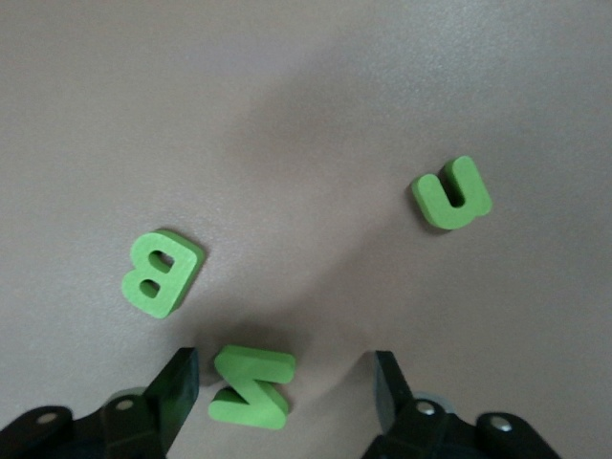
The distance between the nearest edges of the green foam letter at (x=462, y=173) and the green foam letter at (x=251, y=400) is 75 mm.
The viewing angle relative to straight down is 6°.
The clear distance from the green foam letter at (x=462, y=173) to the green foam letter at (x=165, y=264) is 83 mm.
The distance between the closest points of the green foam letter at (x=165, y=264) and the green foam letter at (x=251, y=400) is 25 mm.
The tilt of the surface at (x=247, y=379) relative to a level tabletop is 1°.
